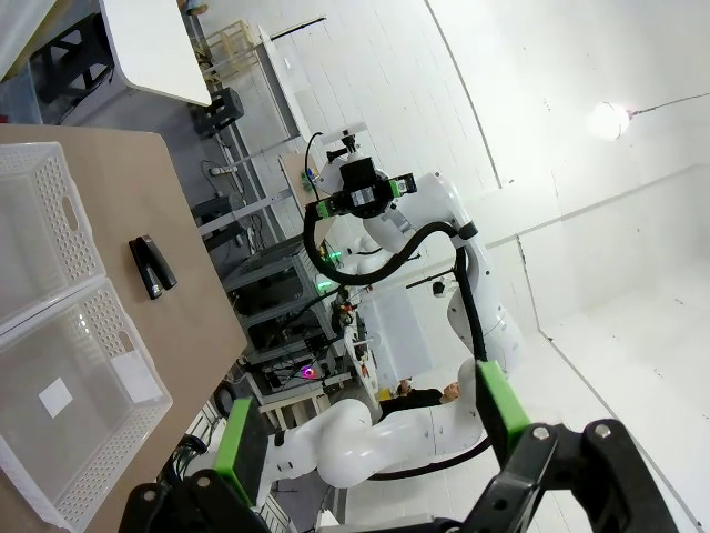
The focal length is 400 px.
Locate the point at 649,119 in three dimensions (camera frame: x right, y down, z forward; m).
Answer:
(3.406, -1.758, 3.393)

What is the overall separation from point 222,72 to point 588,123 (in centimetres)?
381.5

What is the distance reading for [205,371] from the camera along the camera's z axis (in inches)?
29.98

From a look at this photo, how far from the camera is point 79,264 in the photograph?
48.3cm

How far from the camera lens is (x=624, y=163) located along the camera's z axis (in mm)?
3611

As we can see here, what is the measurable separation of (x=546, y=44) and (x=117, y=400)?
4468 mm

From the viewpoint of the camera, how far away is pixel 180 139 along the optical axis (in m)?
2.77

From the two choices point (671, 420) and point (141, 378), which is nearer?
point (141, 378)

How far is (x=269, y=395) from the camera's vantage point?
2.60m

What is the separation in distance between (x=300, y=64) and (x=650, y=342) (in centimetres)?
437.5

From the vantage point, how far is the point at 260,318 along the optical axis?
96.39 inches

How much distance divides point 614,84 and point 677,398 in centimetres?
321.3

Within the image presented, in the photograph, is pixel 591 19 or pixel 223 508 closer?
pixel 223 508

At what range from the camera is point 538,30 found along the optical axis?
3.27 m

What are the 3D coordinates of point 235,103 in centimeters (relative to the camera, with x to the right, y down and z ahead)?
(-97.5, -148.3, 318.7)

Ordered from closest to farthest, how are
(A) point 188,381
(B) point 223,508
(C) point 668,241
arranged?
(B) point 223,508 → (A) point 188,381 → (C) point 668,241

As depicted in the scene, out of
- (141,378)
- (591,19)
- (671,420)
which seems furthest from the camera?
(591,19)

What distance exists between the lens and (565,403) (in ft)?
9.86

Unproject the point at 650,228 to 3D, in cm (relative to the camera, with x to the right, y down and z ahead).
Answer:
(358.0, -55.4, 379.9)

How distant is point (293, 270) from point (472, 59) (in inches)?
108.53

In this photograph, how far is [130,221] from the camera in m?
0.66

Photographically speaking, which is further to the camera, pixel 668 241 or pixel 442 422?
pixel 668 241

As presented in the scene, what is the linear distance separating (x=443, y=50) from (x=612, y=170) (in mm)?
2247
